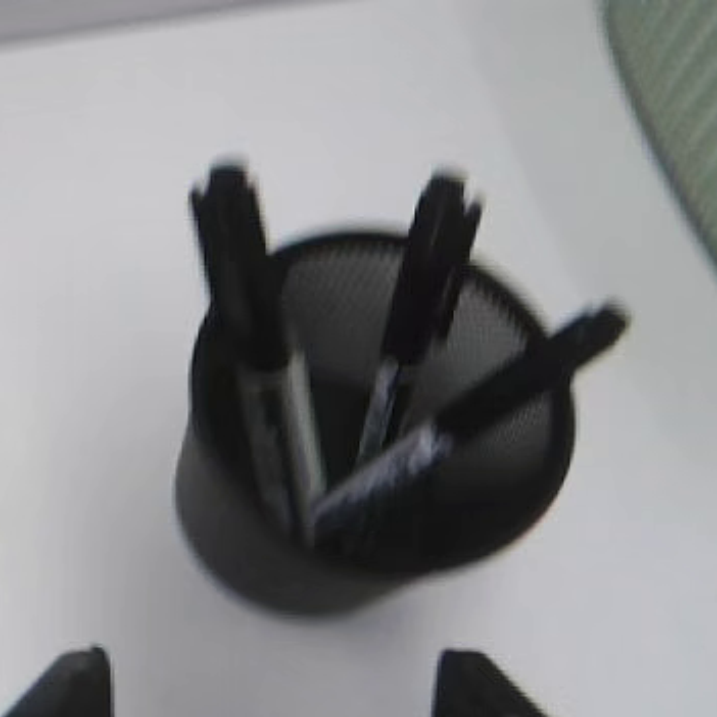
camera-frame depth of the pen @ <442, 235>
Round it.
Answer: around 8in
